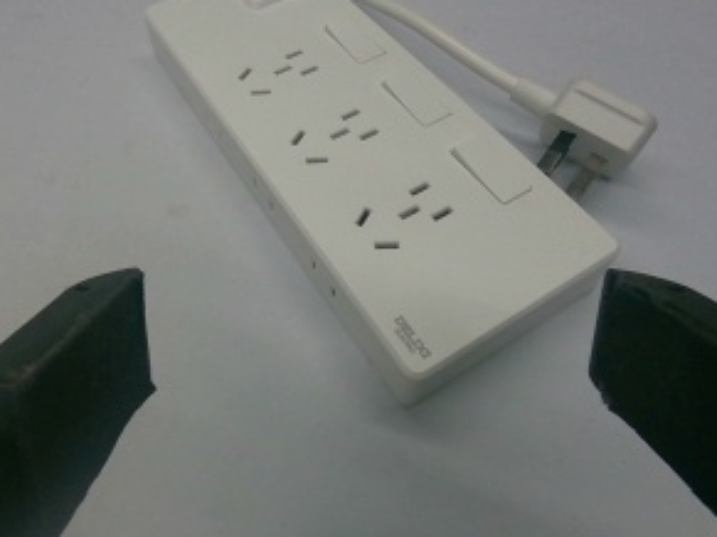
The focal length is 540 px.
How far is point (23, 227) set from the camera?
0.672 ft

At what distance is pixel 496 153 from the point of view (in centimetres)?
19.6

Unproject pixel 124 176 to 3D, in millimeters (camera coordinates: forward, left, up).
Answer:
(220, 99, 39)

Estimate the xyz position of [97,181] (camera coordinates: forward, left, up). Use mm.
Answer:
(218, 111, 37)

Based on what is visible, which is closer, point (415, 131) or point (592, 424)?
point (592, 424)

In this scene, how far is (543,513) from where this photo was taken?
0.159 m

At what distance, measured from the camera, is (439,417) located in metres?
0.172

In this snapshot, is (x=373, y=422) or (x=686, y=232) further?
(x=686, y=232)

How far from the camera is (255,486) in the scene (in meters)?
0.159

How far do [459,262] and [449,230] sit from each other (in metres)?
0.012

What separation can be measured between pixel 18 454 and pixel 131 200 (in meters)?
0.169

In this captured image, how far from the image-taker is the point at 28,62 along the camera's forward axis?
257 mm

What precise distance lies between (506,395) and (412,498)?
0.045 metres

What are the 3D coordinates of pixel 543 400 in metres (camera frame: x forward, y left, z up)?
(0.177, -0.059, -0.042)

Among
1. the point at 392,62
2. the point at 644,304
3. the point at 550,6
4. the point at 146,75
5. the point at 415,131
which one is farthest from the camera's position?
the point at 550,6

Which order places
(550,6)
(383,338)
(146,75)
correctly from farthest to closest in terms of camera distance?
(550,6)
(146,75)
(383,338)

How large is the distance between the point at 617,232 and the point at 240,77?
0.162 meters

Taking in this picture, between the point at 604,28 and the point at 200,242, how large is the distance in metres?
0.228

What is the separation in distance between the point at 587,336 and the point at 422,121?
0.097m

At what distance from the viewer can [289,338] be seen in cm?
18.5

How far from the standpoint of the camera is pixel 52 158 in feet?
0.736

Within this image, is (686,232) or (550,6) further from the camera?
(550,6)

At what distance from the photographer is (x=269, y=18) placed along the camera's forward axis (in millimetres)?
238
